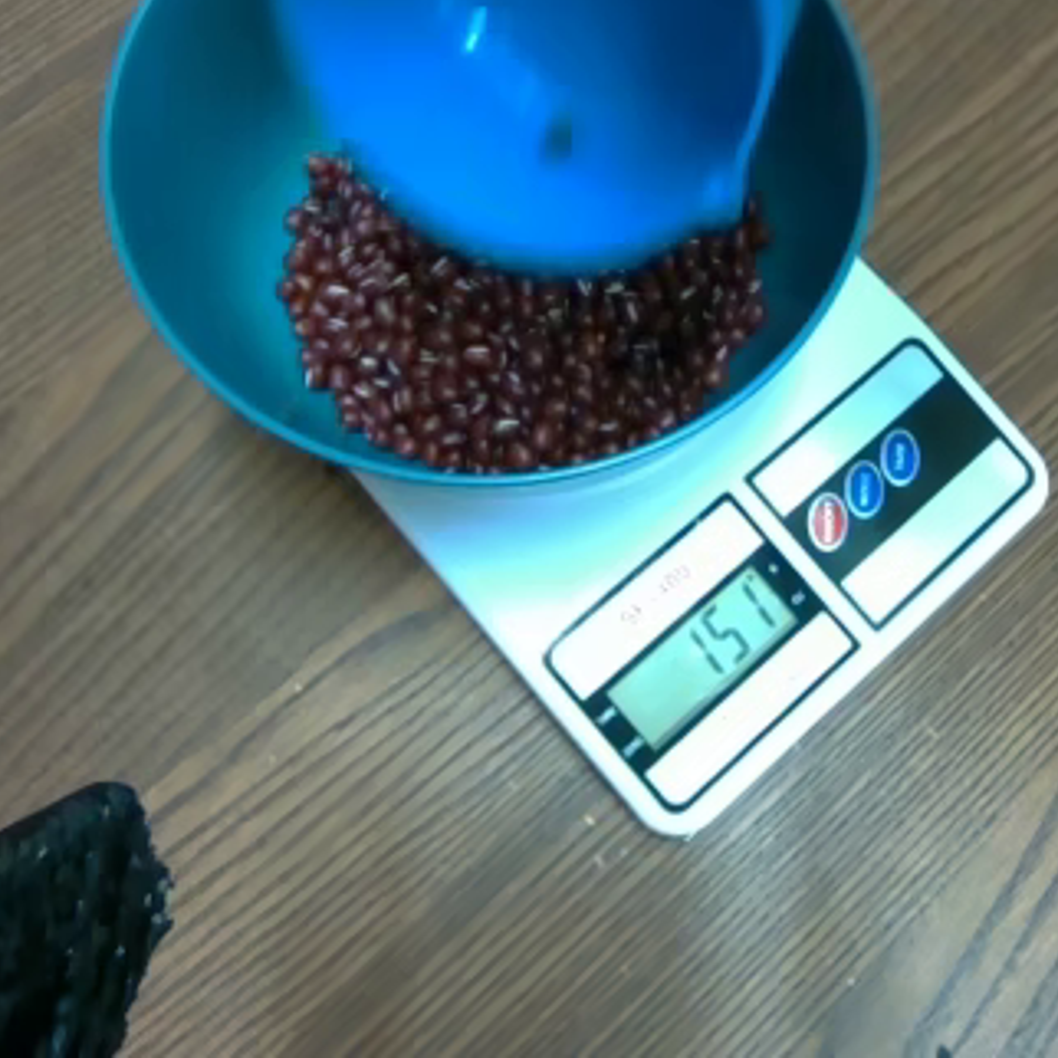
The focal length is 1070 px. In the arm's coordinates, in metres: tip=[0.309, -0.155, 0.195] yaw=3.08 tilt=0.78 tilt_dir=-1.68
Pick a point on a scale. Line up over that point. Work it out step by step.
Scale: at (701, 583)
Spot straight below the gripper: (638, 831)
Gap right in the image ~ 0.015 m
Gap up in the image ~ 0.064 m
Image right, in the arm's axes = (cos(yaw), sin(yaw)) = (cos(3.08), sin(3.08)) = (-0.998, 0.062)
Image up, in the arm's axes = (-sin(yaw), cos(yaw)) = (-0.062, -0.998)
Move = gap right * image right + gap up * image up = 0.015 * (-0.998, 0.062) + 0.064 * (-0.062, -0.998) = (-0.019, -0.063) m
Goal = tip + move = (0.309, -0.155) + (-0.019, -0.063) = (0.290, -0.218) m
Distance to move = sqrt((-0.019)**2 + (-0.063)**2) = 0.066 m
Lined up to begin with (within 0.02 m)? 0.066 >= 0.02, so no
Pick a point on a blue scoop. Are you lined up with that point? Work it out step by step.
Blue scoop: at (533, 18)
Spot straight below the gripper: (638, 831)
Gap right in the image ~ -0.023 m
Gap up in the image ~ 0.130 m
Image right, in the arm's axes = (cos(yaw), sin(yaw)) = (cos(3.08), sin(3.08)) = (-0.998, 0.062)
Image up, in the arm's axes = (-sin(yaw), cos(yaw)) = (-0.062, -0.998)
Move = gap right * image right + gap up * image up = -0.023 * (-0.998, 0.062) + 0.130 * (-0.062, -0.998) = (0.015, -0.131) m
Goal = tip + move = (0.309, -0.155) + (0.015, -0.131) = (0.324, -0.286) m
Distance to move = sqrt(0.015**2 + (-0.131)**2) = 0.132 m
Lined up (within 0.02 m)? 0.132 >= 0.02, so no
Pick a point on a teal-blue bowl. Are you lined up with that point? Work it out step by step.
Teal-blue bowl: at (211, 133)
Spot straight below the gripper: (638, 831)
Gap right in the image ~ -0.110 m
Gap up in the image ~ 0.161 m
Image right, in the arm's axes = (cos(yaw), sin(yaw)) = (cos(3.08), sin(3.08)) = (-0.998, 0.062)
Image up, in the arm's axes = (-sin(yaw), cos(yaw)) = (-0.062, -0.998)
Move = gap right * image right + gap up * image up = -0.110 * (-0.998, 0.062) + 0.161 * (-0.062, -0.998) = (0.100, -0.167) m
Goal = tip + move = (0.309, -0.155) + (0.100, -0.167) = (0.409, -0.322) m
Distance to move = sqrt(0.100**2 + (-0.167)**2) = 0.195 m
Lined up (within 0.02 m)? 0.195 >= 0.02, so no
